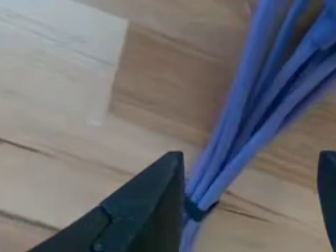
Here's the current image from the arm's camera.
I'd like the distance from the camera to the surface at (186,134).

129 millimeters

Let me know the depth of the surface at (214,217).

145 millimeters

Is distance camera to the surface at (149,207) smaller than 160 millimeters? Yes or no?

Yes

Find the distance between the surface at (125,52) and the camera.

119 millimeters

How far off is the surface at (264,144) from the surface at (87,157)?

61 millimeters

